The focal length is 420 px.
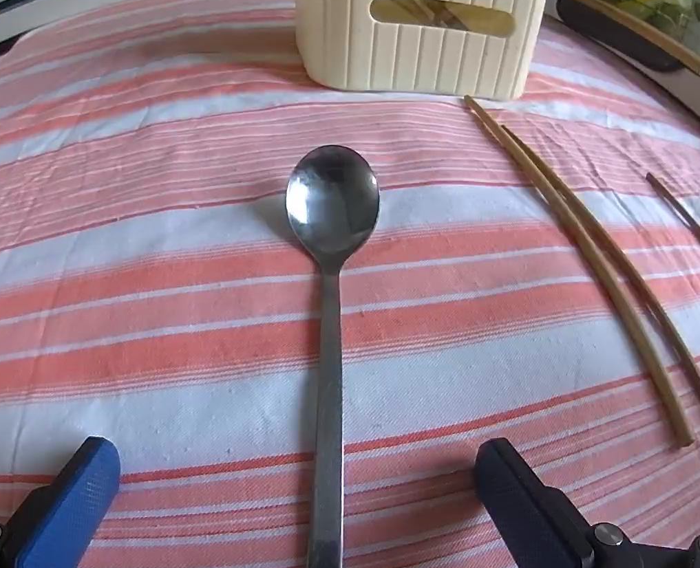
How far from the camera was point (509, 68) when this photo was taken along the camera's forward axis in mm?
250

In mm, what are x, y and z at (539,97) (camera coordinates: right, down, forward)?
(150, -146, 286)

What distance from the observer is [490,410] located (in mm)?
119

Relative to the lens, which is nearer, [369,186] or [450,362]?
[450,362]

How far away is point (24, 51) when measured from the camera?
0.360 metres

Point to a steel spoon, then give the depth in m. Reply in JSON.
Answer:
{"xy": [330, 391], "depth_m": 0.118}

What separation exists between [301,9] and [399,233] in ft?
0.653

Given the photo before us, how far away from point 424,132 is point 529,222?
7.6 centimetres

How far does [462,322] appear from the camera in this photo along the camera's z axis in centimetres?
13.9

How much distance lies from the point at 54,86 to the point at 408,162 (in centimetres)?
29.2

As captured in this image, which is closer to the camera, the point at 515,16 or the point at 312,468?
the point at 312,468

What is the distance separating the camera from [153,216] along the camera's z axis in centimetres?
16.0

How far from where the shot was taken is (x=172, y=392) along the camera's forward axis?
0.112 metres

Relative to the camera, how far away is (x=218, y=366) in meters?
0.120

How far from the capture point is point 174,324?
0.128 meters

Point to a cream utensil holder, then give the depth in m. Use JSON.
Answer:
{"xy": [418, 0], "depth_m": 0.210}

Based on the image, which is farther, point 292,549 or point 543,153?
point 543,153

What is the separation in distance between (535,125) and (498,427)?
214mm

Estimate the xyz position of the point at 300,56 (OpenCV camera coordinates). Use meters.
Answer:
(-0.032, -0.173, 0.288)
